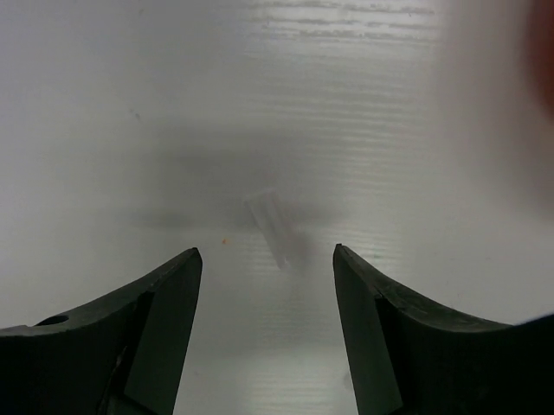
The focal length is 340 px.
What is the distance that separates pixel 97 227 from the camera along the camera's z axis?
0.18 m

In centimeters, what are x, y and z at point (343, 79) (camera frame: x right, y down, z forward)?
(3.0, -6.1, 16.0)

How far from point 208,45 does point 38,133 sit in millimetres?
94

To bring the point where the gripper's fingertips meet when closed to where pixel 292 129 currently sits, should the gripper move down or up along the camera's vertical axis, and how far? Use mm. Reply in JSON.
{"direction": "up", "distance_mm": 59}

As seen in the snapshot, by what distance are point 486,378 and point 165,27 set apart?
0.554 feet

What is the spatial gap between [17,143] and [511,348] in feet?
0.68

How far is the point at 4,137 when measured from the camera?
16.6 cm

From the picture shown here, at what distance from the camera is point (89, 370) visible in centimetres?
6.3

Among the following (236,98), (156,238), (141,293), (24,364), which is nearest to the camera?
(24,364)

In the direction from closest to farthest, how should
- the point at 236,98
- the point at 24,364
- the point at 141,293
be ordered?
1. the point at 24,364
2. the point at 141,293
3. the point at 236,98

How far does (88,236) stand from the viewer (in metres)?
0.18

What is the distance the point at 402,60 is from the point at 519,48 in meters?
0.06

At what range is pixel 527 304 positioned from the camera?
0.20 m

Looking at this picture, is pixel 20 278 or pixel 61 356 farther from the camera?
pixel 20 278

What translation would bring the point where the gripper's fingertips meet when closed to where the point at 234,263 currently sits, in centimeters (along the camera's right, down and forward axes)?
(-1.9, 1.0, 3.9)

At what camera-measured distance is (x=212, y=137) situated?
16.7 cm

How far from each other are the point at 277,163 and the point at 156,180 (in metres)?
0.06

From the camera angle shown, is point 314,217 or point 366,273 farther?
point 314,217

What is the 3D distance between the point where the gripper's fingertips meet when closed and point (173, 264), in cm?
4.3

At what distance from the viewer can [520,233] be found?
0.607 feet

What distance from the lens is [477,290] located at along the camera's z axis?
0.642 feet

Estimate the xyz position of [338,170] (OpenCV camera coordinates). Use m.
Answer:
(0.030, -0.020, 0.173)

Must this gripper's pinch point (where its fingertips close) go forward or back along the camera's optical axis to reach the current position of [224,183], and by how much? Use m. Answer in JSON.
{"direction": "forward", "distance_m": 0.025}

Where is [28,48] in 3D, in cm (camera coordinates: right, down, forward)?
(-11.4, -7.3, 15.4)

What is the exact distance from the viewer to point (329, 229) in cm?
18.3

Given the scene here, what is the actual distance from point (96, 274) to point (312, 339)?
13.0 centimetres
